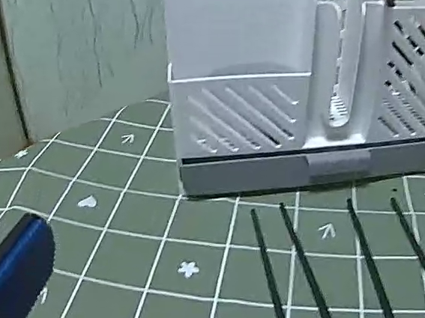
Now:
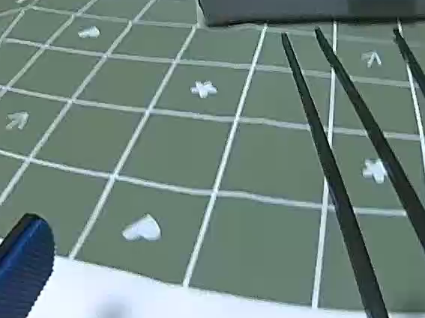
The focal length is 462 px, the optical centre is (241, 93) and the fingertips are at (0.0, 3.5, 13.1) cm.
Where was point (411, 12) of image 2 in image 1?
[365, 176]
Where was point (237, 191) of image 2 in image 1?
out of view
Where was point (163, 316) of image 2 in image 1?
out of view
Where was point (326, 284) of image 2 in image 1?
out of view
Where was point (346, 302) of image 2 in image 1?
out of view
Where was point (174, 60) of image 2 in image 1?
[162, 237]
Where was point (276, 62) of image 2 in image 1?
[247, 240]
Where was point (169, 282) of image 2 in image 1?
out of view
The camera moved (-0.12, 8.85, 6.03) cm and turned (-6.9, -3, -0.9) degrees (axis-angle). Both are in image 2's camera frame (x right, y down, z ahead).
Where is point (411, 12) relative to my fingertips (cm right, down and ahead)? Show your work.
Match in image 1: (365, 176)
Lens distortion: too large to triangulate
Estimated depth ≈ 32.7 cm
Right of the camera ≈ 12.8 cm
Down from the camera ≈ -6.1 cm
From the fingertips = (right, down, depth) − fingertips = (12.8, -6.1, 32.7) − (0.0, 3.5, 13.1) = (12.8, -9.6, 19.6) cm
Between the fingers? no
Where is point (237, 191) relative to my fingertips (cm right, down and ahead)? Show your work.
Match in image 1: out of view, so can't triangulate
Estimated depth ≈ 20.1 cm
Right of the camera ≈ -0.1 cm
Down from the camera ≈ 4.4 cm
From the fingertips = (right, down, depth) − fingertips = (-0.1, 4.4, 20.1) − (0.0, 3.5, 13.1) = (-0.1, 0.9, 7.0) cm
Between the fingers? no
